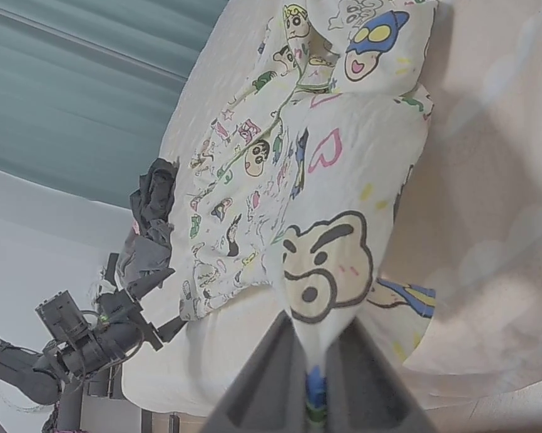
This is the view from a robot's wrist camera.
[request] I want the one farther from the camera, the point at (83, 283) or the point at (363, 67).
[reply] the point at (83, 283)
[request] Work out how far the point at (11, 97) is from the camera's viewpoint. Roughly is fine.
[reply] 1929 millimeters
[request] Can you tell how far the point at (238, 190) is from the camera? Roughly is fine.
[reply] 433 millimeters
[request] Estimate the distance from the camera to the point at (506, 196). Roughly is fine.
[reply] 127 millimeters
